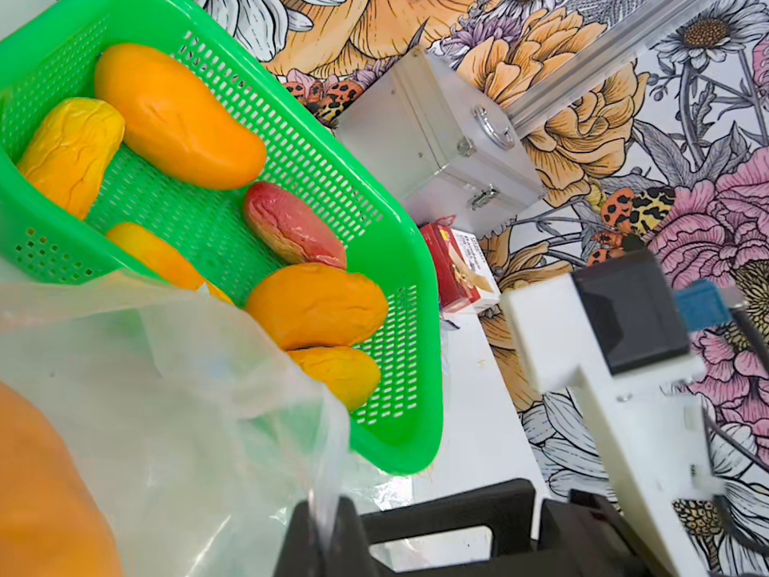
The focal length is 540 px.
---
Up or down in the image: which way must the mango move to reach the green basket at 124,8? Up
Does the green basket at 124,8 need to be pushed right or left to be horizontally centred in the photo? Right
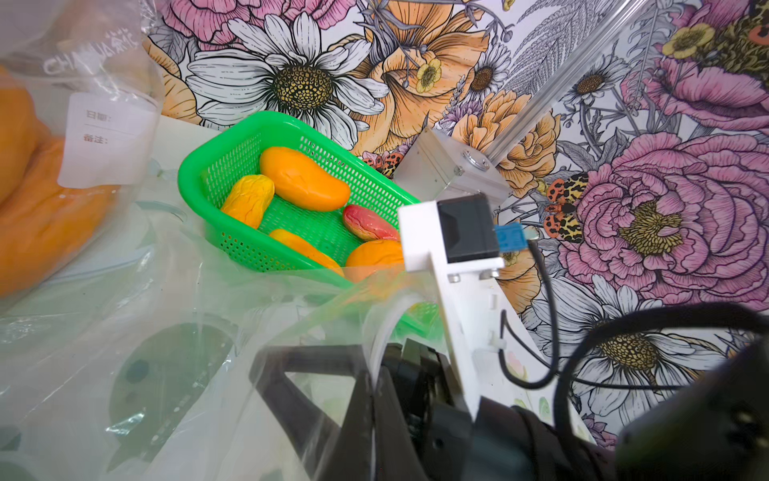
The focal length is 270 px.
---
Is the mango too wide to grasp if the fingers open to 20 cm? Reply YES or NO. NO
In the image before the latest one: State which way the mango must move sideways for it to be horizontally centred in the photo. Right
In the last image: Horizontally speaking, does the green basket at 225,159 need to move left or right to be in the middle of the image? Right
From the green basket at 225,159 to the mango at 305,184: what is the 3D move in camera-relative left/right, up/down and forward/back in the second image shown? 7.9 cm to the right, then 1.5 cm down, then 8.8 cm forward
